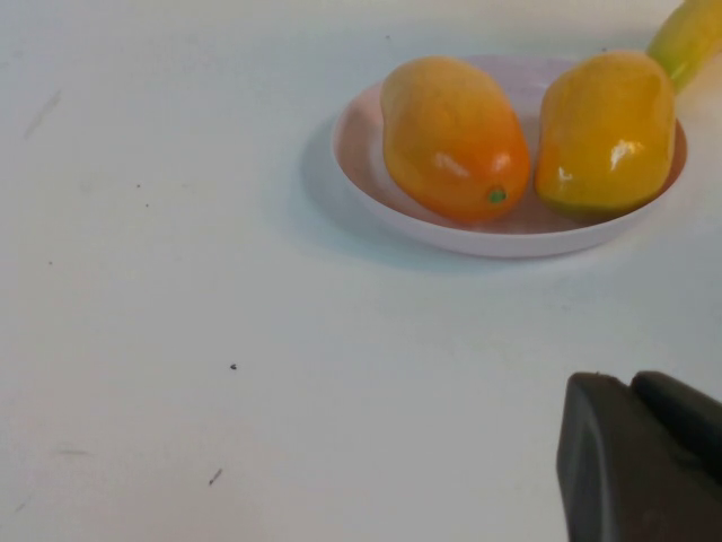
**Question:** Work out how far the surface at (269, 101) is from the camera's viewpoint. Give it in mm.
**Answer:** 455

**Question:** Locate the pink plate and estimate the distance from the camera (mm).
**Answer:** (361, 148), 382 mm

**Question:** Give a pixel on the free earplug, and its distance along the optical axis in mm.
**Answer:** Not in the image.

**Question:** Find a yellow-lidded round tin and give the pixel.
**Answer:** Not visible.

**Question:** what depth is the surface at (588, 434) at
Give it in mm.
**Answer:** 90

